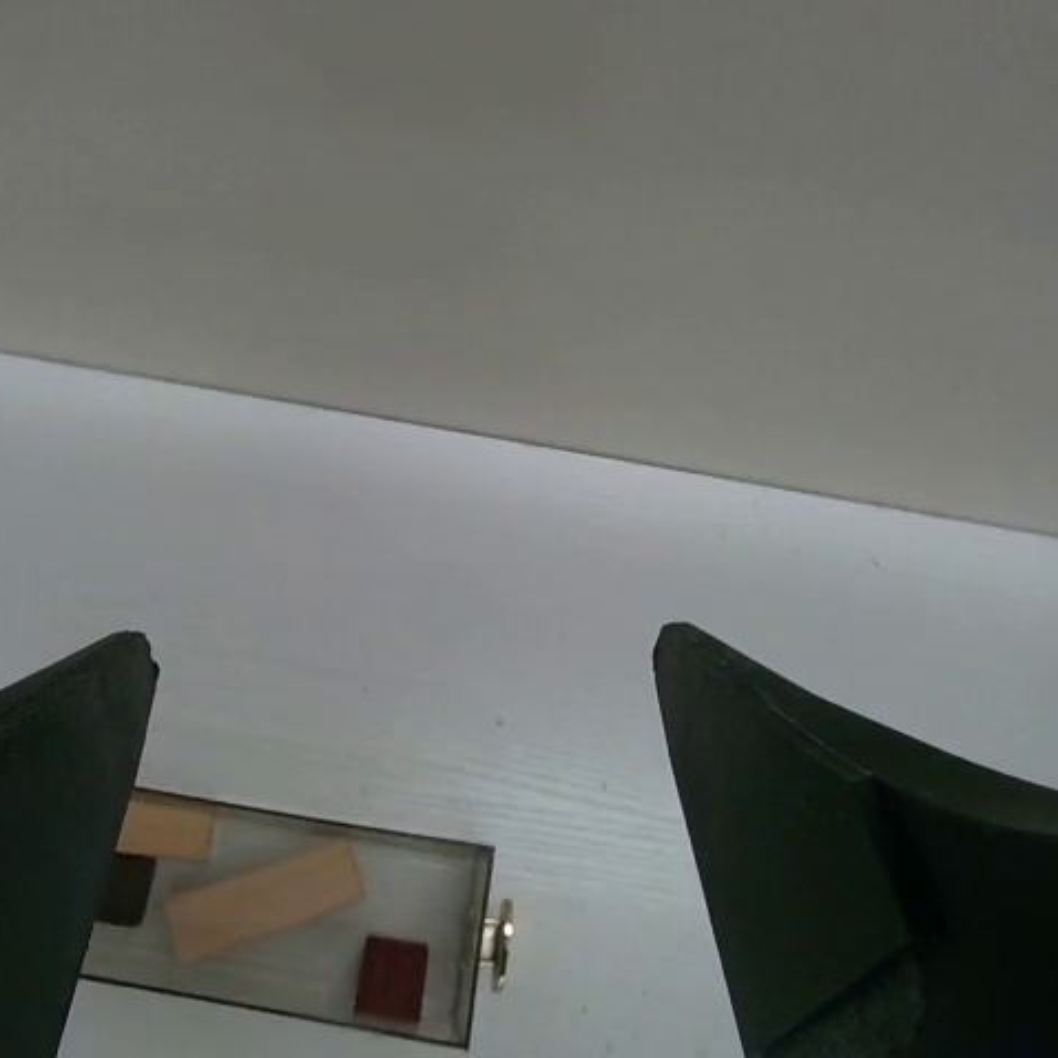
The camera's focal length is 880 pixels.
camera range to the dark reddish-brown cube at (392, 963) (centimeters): 40.8
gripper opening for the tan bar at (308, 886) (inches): 1.2
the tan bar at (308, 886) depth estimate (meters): 0.421
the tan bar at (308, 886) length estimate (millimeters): 92
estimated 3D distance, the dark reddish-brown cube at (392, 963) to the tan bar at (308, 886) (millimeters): 53
